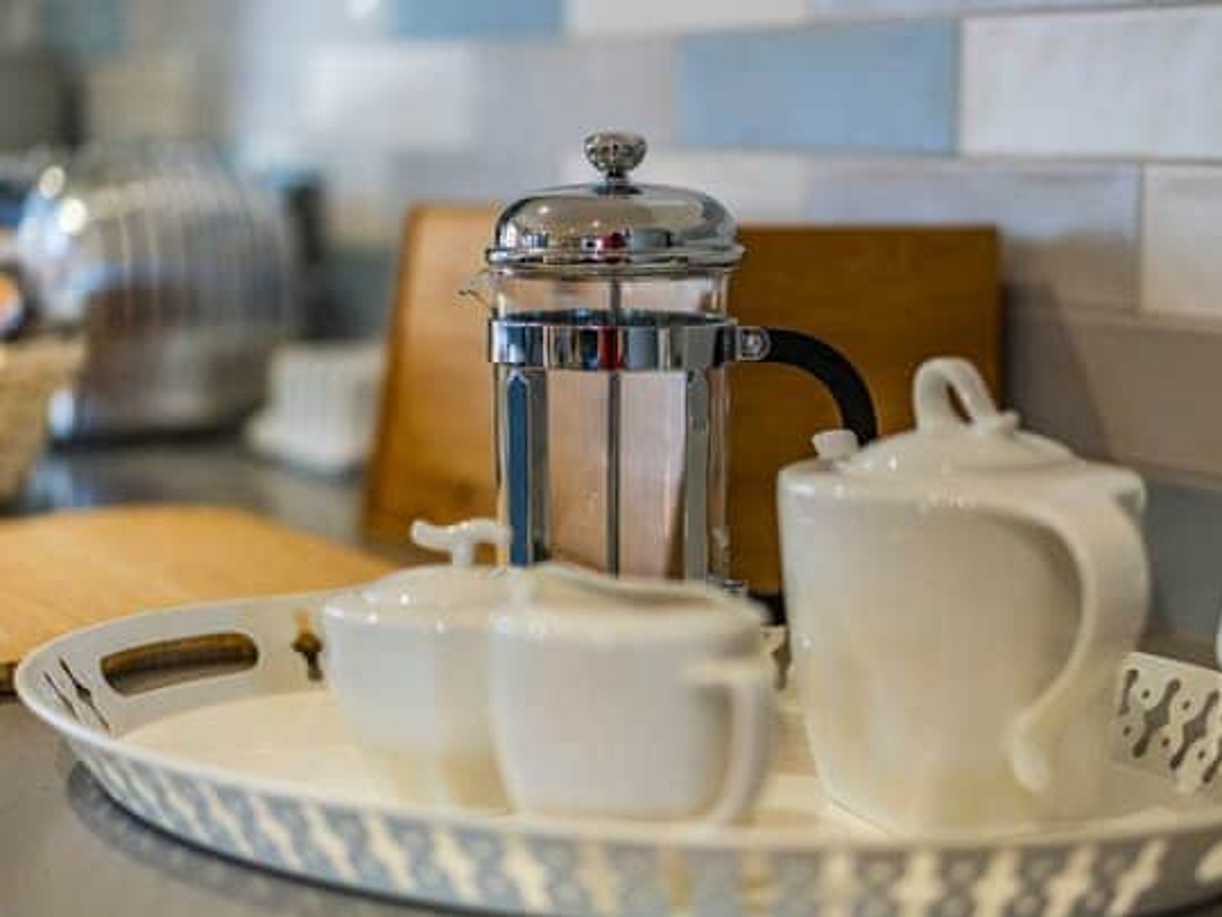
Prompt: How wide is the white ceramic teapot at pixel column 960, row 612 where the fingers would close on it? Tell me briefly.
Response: The white ceramic teapot at pixel column 960, row 612: about 0.12 m.

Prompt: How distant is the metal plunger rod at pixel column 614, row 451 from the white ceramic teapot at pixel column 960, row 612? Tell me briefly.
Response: The distance is about 0.23 m.

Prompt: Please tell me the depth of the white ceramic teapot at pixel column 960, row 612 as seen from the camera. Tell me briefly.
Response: Close to 1.20 m.

